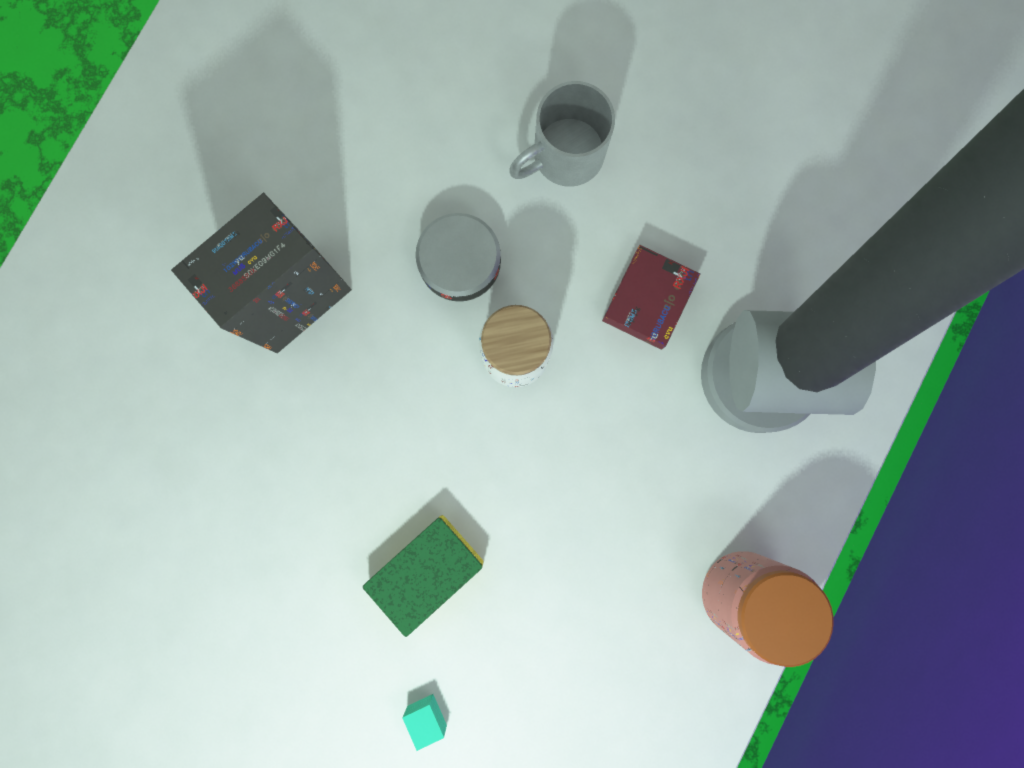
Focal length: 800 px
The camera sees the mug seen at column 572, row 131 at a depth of 33.1 in.
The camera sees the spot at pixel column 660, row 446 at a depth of 32.1 in.
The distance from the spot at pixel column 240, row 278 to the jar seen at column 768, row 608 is 20.4 in.
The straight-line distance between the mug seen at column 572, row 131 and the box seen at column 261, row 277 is 14.5 in.
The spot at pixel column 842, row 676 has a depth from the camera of 55.4 in.
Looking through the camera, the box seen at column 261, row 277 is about 26.2 in away.
